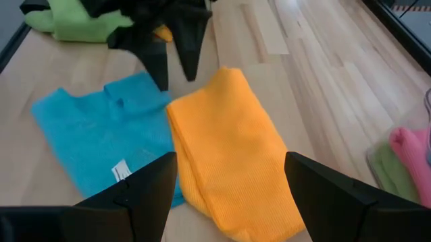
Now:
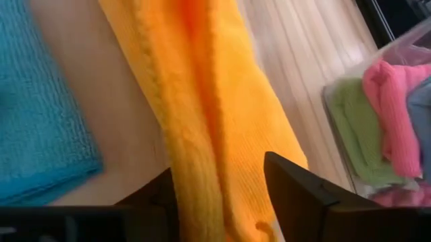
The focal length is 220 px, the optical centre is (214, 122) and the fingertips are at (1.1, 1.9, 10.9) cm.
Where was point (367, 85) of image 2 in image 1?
[393, 145]
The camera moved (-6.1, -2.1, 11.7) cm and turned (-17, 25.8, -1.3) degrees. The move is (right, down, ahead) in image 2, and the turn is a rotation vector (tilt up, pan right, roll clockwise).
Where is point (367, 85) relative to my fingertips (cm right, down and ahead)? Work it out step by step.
Same point in image 1: (393, 145)
Lens distortion: small
Without the rotation = (393, 145) rotated by (17, -25.8, 1.3) degrees = (267, 82)
Shift in x = 267 - 367 = -100 px
Pixels from centre = 267 - 214 = 53 px
Depth = (focal length * move right - pixels from centre * move ahead) / shift = (220 * (-6.1) - 53 * 11.7) / (-100) = (-1342 - 620.1) / (-100) = -1962.1 / (-100) = 19.6 cm
Right of the camera ~ 13.8 cm
Down from the camera ~ -3.3 cm
From the fingertips = (right, down, depth) - fingertips = (13.8, -3.3, 19.6) - (1.1, 1.9, 10.9) = (12.7, -5.2, 8.7) cm
Between the fingers? no
